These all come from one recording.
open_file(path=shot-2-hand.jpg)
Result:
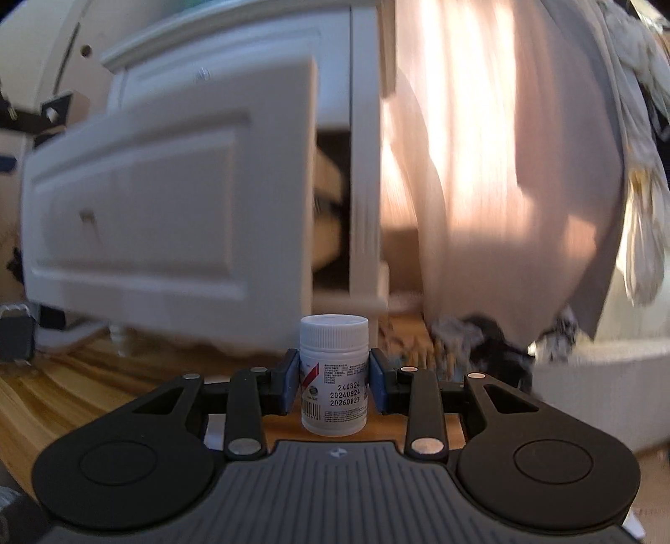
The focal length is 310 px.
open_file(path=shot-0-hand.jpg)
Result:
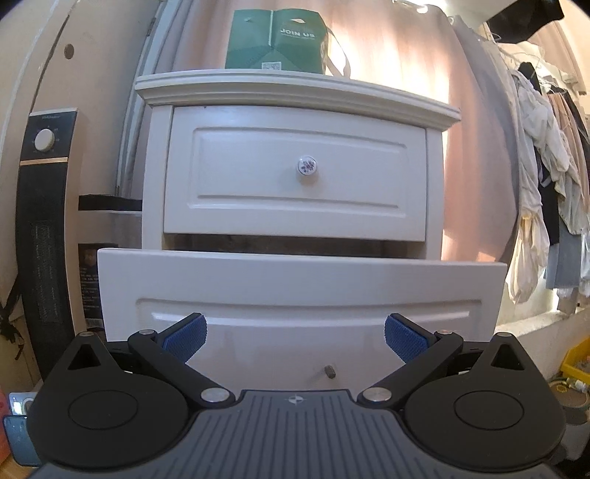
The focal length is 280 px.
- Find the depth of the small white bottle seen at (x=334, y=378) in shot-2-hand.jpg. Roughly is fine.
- ~5 inches.
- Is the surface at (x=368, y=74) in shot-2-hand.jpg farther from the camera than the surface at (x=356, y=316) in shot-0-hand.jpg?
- Yes.
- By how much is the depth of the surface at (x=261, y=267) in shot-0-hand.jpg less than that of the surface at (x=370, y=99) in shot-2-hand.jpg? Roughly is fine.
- 4 inches.
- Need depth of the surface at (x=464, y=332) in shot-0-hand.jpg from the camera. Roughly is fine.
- ~9 inches.
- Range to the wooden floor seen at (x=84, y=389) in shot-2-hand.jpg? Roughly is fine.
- ~13 inches.
